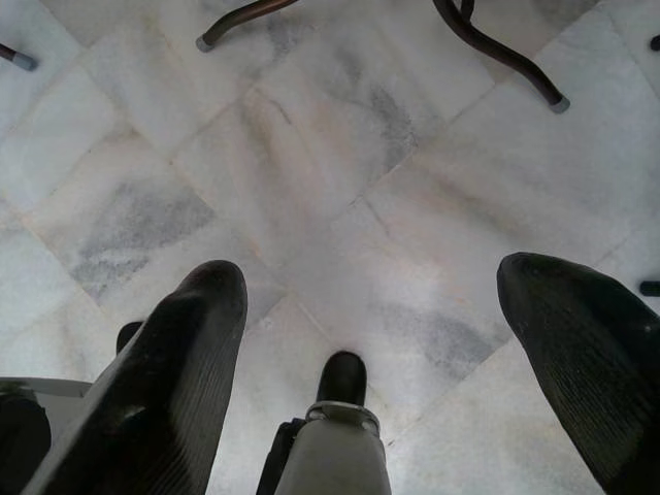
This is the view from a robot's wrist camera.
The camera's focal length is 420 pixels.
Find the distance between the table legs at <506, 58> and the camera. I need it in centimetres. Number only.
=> 60.4
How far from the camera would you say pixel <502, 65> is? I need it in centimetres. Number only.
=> 71.3
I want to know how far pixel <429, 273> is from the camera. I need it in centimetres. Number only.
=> 66.9
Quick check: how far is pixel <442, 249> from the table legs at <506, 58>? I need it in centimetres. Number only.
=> 29.8
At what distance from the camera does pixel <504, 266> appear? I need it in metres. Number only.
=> 0.102
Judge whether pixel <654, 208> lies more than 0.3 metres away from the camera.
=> yes
